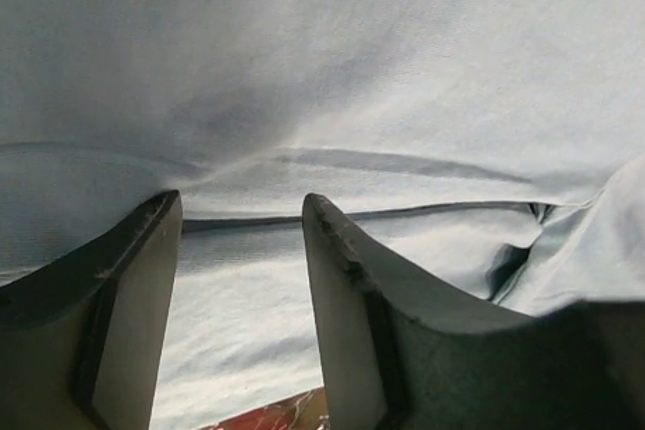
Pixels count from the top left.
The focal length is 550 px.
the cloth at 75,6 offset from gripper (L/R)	left: 3.1 centimeters
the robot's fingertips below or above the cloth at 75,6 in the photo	below
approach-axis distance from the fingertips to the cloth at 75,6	0.6 centimeters
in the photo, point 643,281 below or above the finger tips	below
